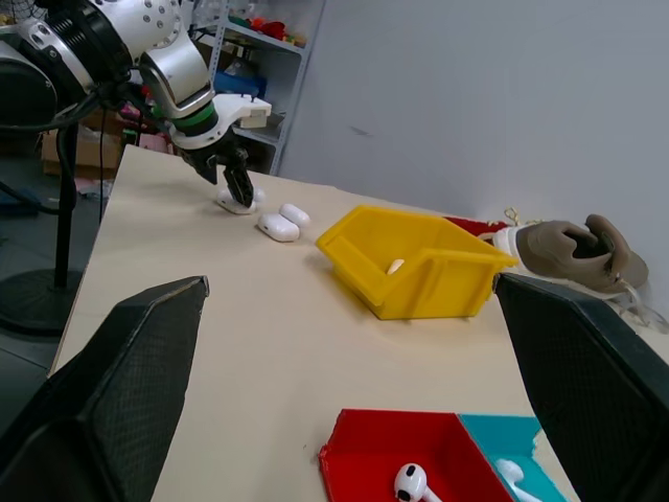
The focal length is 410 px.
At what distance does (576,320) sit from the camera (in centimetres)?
7.0

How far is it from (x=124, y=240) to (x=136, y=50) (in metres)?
0.17

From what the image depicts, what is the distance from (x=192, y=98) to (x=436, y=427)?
14.63 inches

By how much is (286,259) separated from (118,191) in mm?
218

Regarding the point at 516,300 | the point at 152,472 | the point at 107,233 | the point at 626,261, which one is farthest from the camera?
the point at 626,261

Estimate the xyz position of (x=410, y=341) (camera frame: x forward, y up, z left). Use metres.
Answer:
(0.385, -0.086, -0.077)

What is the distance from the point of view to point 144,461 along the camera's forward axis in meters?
0.07

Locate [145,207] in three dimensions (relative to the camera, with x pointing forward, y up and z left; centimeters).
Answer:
(47.0, 4.8, 20.9)

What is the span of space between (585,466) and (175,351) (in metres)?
0.08

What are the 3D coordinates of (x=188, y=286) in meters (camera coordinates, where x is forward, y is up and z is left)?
(0.088, -0.008, 0.030)

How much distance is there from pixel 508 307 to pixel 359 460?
0.559ft

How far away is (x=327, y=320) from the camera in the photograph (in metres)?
0.37

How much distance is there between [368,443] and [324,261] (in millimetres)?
284

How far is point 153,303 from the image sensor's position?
0.240ft

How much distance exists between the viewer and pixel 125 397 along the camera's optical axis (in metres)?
0.06

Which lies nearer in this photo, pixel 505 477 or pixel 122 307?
pixel 122 307

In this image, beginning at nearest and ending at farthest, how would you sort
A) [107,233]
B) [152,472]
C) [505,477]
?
[152,472] < [505,477] < [107,233]

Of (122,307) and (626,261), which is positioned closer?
(122,307)

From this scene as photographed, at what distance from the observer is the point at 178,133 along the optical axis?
44.8 cm

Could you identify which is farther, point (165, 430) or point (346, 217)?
point (346, 217)

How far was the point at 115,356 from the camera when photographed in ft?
0.20

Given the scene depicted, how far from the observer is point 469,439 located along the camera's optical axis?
0.23 m

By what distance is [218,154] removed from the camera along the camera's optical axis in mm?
483
